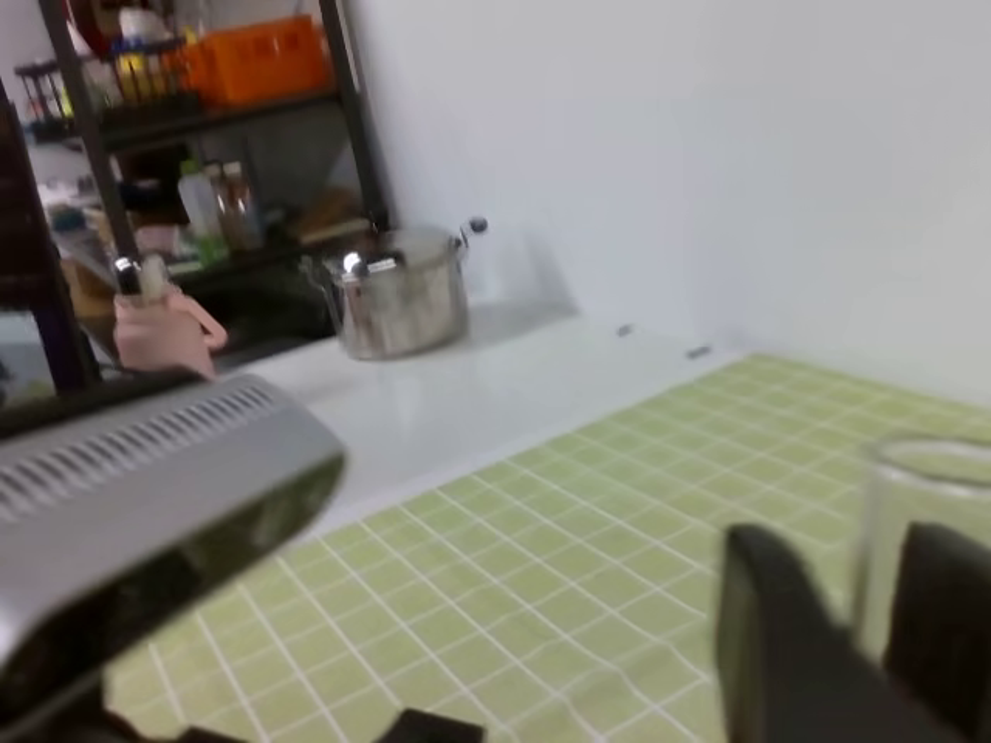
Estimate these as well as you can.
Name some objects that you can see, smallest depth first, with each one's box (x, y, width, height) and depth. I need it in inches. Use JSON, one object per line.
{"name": "green cutting mat", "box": [111, 356, 880, 387], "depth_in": 26.9}
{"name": "pink bottle", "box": [115, 286, 113, 93], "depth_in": 47.1}
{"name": "stainless steel pot", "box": [325, 218, 163, 143], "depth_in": 53.7}
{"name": "black metal shelf", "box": [104, 90, 235, 63], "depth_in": 66.8}
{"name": "clear plastic bottle", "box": [178, 161, 50, 104], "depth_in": 70.3}
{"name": "orange plastic crate", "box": [186, 17, 148, 88], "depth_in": 70.8}
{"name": "clear plastic bottle", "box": [203, 163, 28, 80], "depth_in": 71.5}
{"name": "clear plastic bottle", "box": [223, 163, 42, 88], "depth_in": 73.1}
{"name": "black metal shelf", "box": [54, 218, 316, 75], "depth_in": 91.1}

